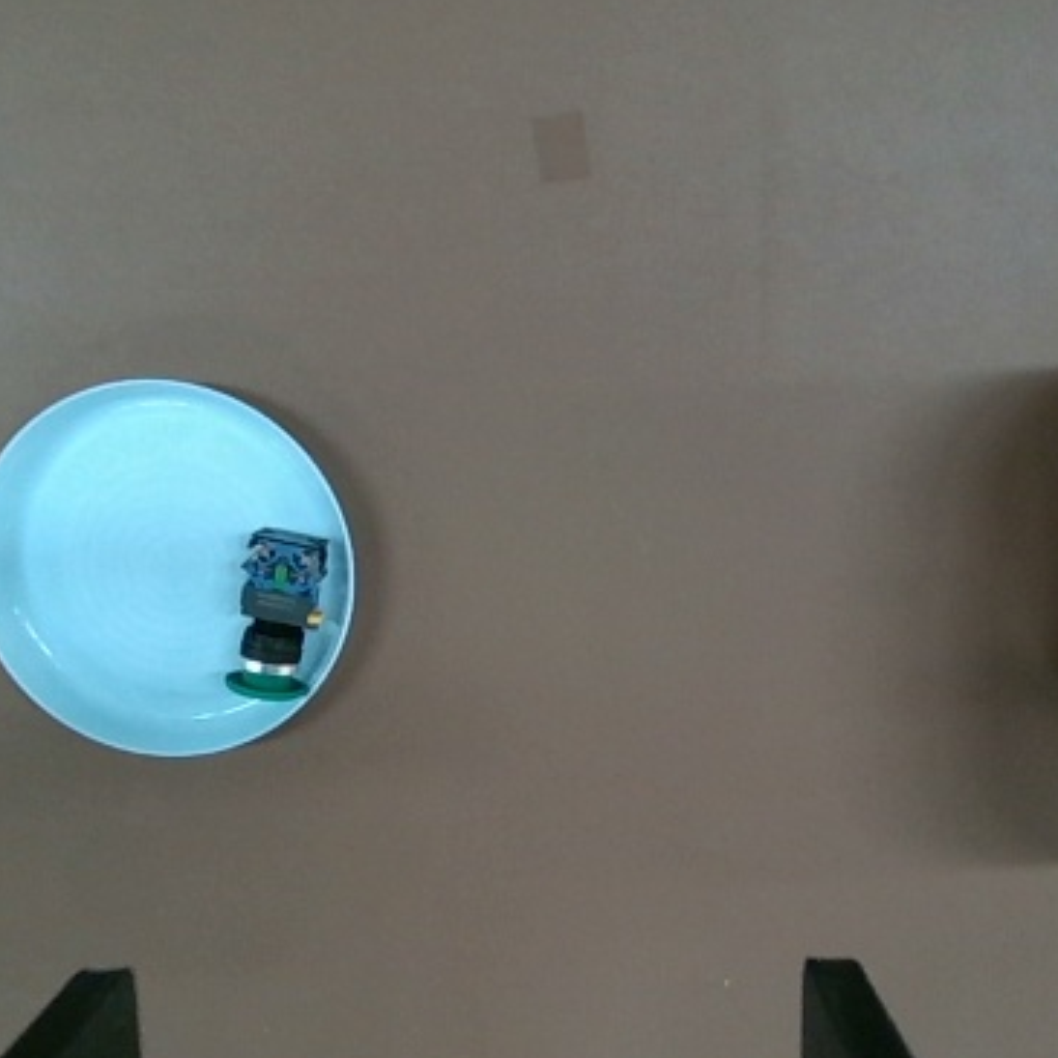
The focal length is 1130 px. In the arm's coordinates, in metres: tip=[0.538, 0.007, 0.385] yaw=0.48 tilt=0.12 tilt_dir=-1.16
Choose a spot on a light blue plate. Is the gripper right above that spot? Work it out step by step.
Light blue plate: at (117, 514)
Going straight down, the gripper lands at: (534, 518)
Gap right in the image ≈ -0.203 m
Gap up in the image ≈ 0.006 m
Image right, in the arm's axes = (cos(yaw), sin(yaw)) = (cos(0.48), sin(0.48)) = (0.887, 0.462)
Image up, in the arm's axes = (-sin(yaw), cos(yaw)) = (-0.462, 0.887)
Move = gap right * image right + gap up * image up = -0.203 * (0.887, 0.462) + 0.006 * (-0.462, 0.887) = (-0.183, -0.088) m
Target = tip + move = (0.538, 0.007) + (-0.183, -0.088) = (0.355, -0.081) m
Length of the move = sqrt((-0.183)^2 + (-0.088)^2) = 0.203 m
Lined up (within 0.02 m)? 0.203 >= 0.02, so no
